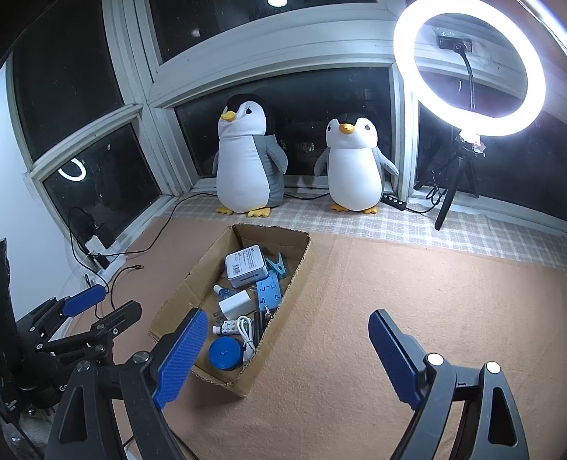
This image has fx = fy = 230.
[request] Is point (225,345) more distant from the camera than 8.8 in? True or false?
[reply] true
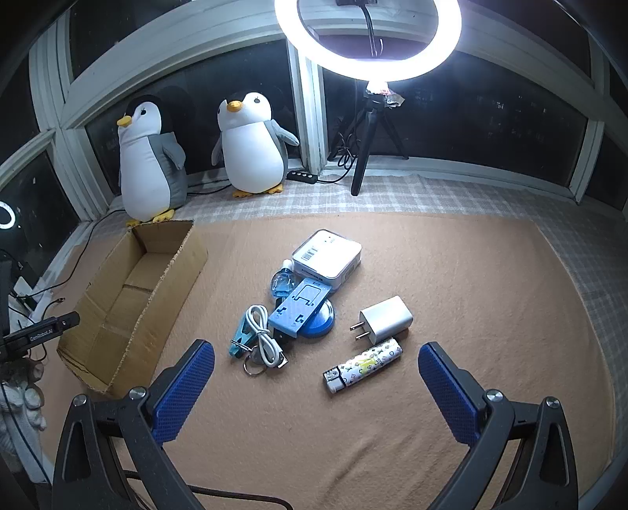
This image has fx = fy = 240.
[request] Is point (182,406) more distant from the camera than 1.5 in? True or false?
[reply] true
